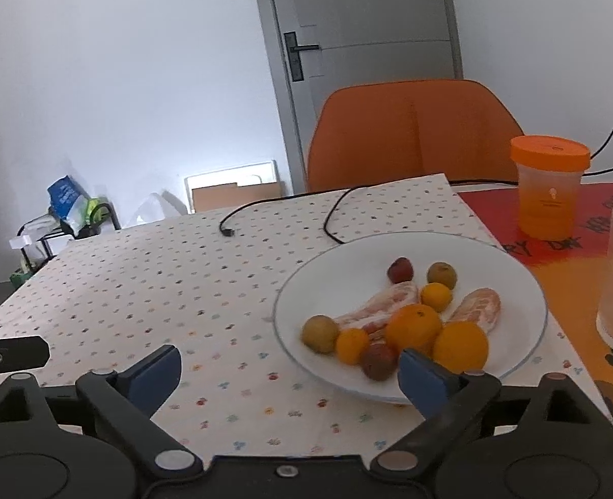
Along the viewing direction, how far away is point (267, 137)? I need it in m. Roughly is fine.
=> 1.75
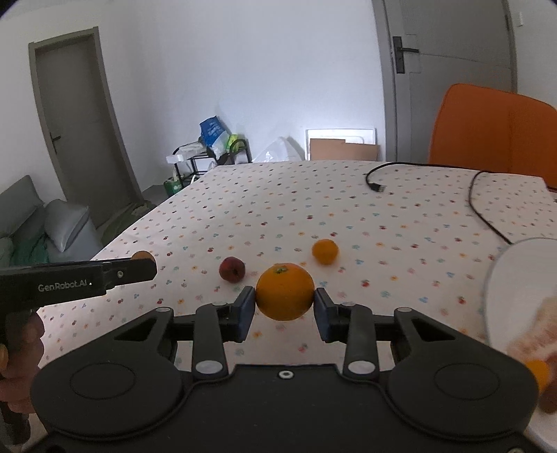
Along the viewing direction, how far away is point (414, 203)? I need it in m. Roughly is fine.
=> 0.31
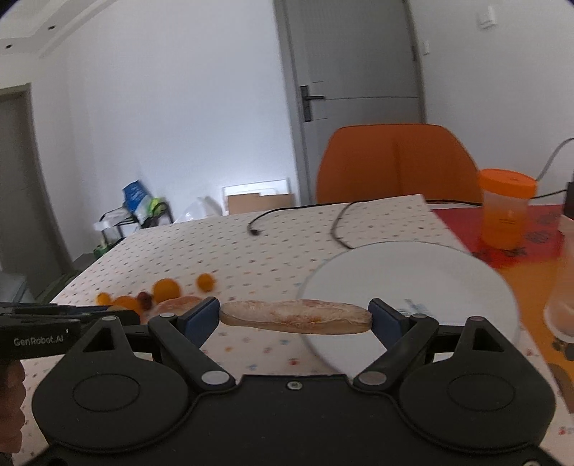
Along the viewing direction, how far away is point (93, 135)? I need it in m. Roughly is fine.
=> 1.66
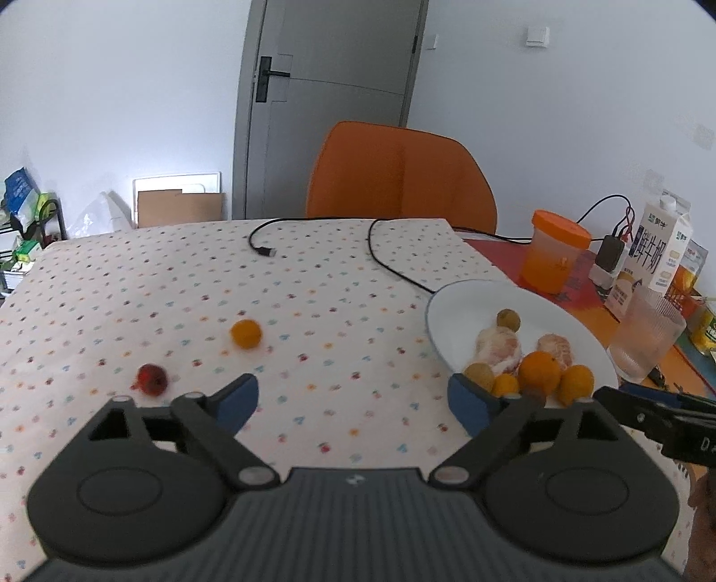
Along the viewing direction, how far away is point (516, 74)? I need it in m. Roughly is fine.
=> 0.89
